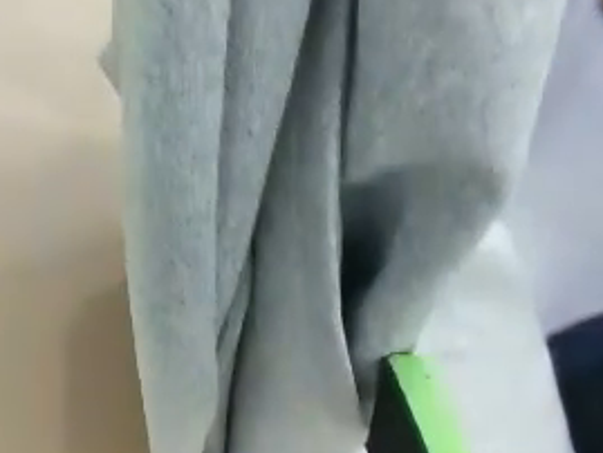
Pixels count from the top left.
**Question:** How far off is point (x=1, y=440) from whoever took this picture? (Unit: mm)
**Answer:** Approximately 410 mm

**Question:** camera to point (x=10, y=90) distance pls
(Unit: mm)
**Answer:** Approximately 541 mm

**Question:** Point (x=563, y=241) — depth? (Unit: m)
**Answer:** Approximately 2.257 m

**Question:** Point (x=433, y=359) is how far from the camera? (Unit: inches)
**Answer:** Approximately 23.2 in

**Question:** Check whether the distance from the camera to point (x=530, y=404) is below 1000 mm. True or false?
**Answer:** True

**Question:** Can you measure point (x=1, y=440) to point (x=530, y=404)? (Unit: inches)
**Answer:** Approximately 15.5 in

